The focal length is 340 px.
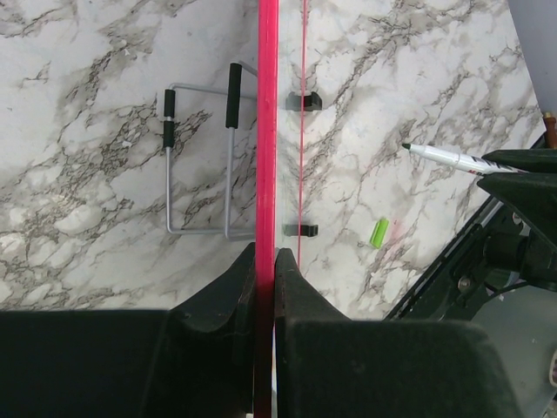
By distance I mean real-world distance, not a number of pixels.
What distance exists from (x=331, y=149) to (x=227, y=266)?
7.73 inches

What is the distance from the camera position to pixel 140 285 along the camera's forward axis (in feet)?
1.14

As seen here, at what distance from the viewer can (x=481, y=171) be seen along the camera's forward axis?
205mm

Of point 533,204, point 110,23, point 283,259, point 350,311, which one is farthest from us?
point 350,311

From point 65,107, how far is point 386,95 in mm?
388

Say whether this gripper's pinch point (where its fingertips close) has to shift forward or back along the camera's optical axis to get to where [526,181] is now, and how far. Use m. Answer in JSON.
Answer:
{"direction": "forward", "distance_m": 0.043}

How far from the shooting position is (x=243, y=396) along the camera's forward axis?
7.6cm

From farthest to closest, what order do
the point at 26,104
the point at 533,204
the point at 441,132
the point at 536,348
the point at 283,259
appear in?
the point at 536,348 > the point at 441,132 > the point at 26,104 > the point at 533,204 > the point at 283,259

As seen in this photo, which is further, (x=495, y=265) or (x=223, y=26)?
(x=495, y=265)

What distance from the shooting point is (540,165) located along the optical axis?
0.20 m

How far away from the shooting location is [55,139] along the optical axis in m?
0.30

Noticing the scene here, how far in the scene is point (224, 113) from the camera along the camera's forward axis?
370 millimetres

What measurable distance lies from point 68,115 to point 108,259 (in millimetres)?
138

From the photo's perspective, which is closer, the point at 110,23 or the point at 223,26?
the point at 110,23

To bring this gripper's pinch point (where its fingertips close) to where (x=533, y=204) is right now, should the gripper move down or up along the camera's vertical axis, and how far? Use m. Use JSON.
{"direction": "up", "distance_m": 0.024}

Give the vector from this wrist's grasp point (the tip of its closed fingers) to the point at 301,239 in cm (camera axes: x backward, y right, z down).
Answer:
(-28.0, 3.2, 1.5)

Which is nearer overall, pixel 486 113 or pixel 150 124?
pixel 150 124

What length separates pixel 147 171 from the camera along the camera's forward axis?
13.45 inches

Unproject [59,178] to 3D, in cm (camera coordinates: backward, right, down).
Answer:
(-30.8, -20.2, -3.2)

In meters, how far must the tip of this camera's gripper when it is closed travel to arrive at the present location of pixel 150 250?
0.24

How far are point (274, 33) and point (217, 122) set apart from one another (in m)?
0.28

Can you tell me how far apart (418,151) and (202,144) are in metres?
0.23

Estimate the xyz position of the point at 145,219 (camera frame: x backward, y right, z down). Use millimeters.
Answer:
(-345, -137, 7)

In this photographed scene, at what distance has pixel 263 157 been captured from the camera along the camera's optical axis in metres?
0.10

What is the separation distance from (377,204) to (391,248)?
0.07 meters

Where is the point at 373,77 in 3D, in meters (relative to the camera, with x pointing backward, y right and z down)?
(-0.461, 0.126, -0.183)

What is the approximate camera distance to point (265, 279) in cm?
10.2
